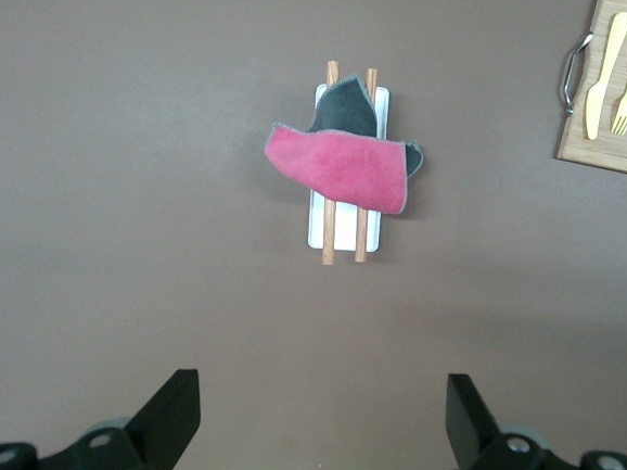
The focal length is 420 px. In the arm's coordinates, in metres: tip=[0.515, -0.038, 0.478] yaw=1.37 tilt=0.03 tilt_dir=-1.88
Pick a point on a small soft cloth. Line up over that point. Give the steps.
Small soft cloth: at (360, 170)
Spot straight below the gripper: (352, 258)
Offset right in the image ≈ 0.012 m
Offset up in the image ≈ 0.111 m
Image right, in the arm's axes = (cos(yaw), sin(yaw)) = (cos(1.37), sin(1.37)) = (0.199, 0.980)
Image up, in the arm's axes = (-sin(yaw), cos(yaw)) = (-0.980, 0.199)
Move = offset right × image right + offset up × image up = 0.012 × (0.199, 0.980) + 0.111 × (-0.980, 0.199) = (-0.106, 0.034) m
New position = tip + move = (0.515, -0.038) + (-0.106, 0.034) = (0.409, -0.004) m
Distance to move = √((-0.106)² + 0.034²) = 0.111 m
Lined up to begin with (within 0.02 m)? 0.111 ≥ 0.02, so no
